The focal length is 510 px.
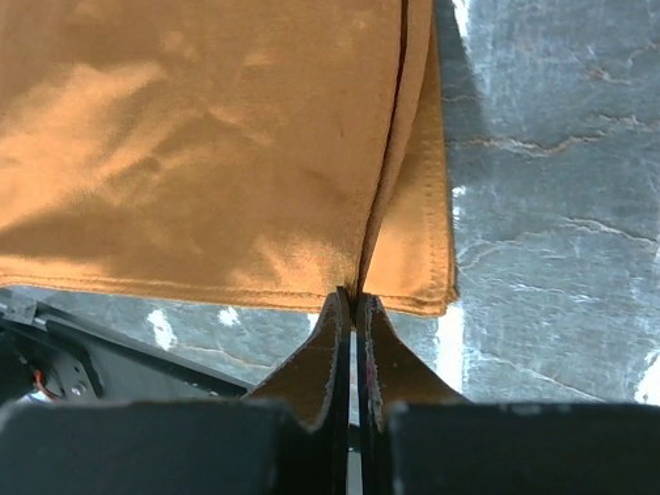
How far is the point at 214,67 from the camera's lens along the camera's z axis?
7.66 inches

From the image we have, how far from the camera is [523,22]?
0.143 metres

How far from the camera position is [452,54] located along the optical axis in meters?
0.158

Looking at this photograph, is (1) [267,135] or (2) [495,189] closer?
(2) [495,189]

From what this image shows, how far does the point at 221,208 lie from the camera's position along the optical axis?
21.4 cm

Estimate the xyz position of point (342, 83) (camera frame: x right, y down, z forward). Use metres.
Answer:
(0.004, -0.056, 0.172)

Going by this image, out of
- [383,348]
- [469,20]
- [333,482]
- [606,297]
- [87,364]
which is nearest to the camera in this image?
[333,482]

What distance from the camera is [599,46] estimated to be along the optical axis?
0.136 m

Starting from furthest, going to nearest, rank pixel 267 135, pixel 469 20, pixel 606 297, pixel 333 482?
1. pixel 267 135
2. pixel 606 297
3. pixel 469 20
4. pixel 333 482

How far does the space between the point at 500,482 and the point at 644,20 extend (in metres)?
0.142

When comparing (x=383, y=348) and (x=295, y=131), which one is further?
(x=295, y=131)

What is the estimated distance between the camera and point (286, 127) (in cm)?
18.8

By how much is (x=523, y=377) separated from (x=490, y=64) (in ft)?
0.412

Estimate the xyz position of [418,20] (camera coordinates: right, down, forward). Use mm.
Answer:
(27, -70, 155)

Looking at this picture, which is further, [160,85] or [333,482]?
[160,85]

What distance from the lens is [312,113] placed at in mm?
180

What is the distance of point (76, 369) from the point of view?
0.422 m

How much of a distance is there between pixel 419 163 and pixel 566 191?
0.049 metres

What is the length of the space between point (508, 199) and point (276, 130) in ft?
0.286

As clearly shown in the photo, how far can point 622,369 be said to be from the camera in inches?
7.11

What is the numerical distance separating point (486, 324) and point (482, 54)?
0.341 feet

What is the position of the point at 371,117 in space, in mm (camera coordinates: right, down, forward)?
(14, -43, 168)

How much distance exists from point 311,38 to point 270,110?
1.20 inches
